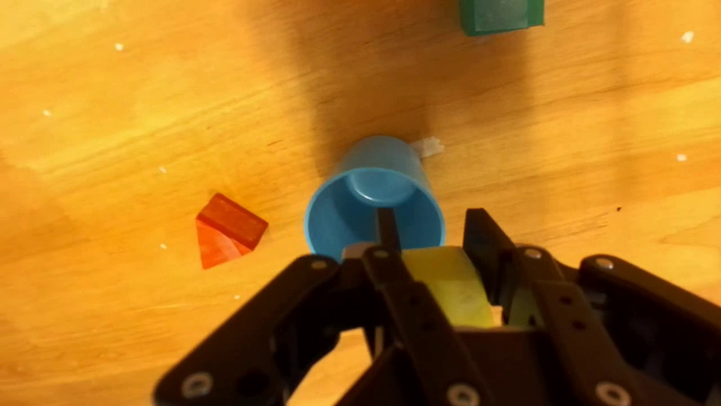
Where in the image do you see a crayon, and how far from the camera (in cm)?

I can't find the crayon in this picture.

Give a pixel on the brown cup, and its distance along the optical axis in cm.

There isn't a brown cup in this view.

